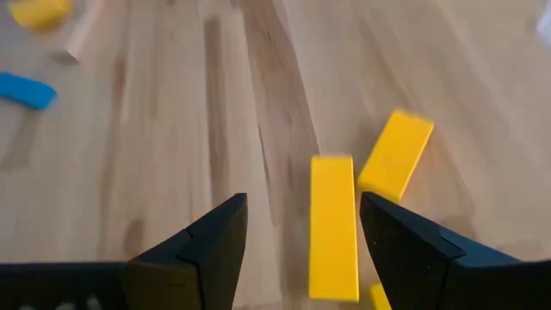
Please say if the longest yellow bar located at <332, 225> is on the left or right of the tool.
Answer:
Right.
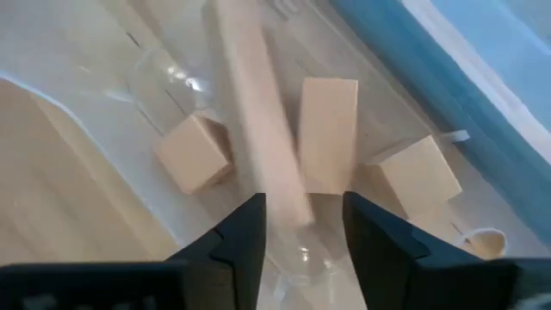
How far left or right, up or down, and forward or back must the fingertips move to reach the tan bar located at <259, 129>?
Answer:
Left 0.9 inches, up 0.7 inches, forward 1.9 inches.
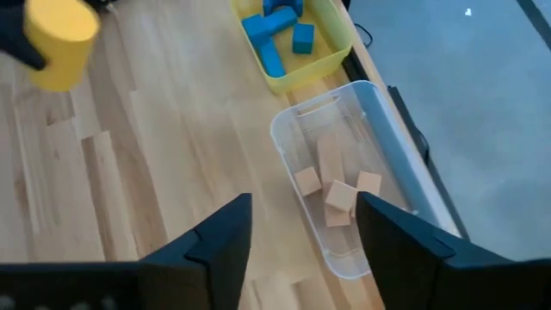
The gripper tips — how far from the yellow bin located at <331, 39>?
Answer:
14.5 inches.
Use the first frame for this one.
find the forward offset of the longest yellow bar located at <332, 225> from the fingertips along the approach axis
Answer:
2.1 inches.
